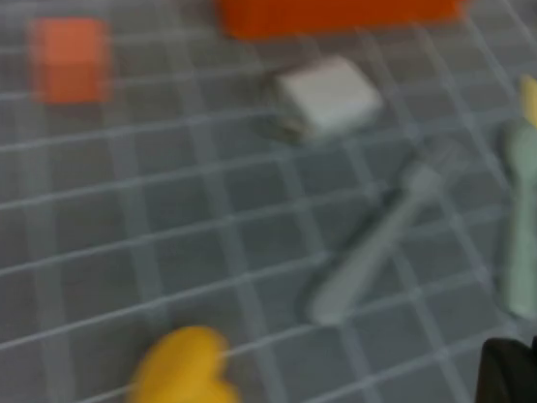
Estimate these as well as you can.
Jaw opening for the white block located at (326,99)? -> 6 centimeters
